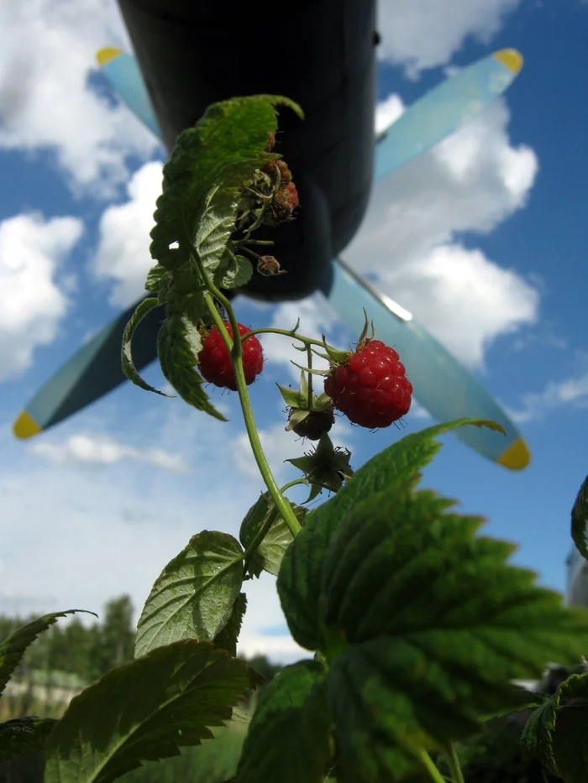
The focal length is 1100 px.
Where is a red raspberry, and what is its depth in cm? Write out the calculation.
Location: (371, 387)
Opposite edges: (357, 352), (387, 426)
Apparent size = √((387 - 357)² + (426 - 352)²) = 80 px
True size ≈ 1.8 cm
Depth = focal length · true size / apparent size = 1100 · 1.8 / 80 = 24.8 cm
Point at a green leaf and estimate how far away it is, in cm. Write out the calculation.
Location: (334, 513)
Opposite edges: (282, 608), (460, 419)
Apparent size = √((460 - 282)² + (608 - 419)²) = 260 px
True size ≈ 4.0 cm
Depth = focal length · true size / apparent size = 1100 · 4.0 / 260 = 16.9 cm
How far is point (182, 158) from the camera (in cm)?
18.3
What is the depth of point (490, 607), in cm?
14.6
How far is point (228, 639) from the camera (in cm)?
21.4
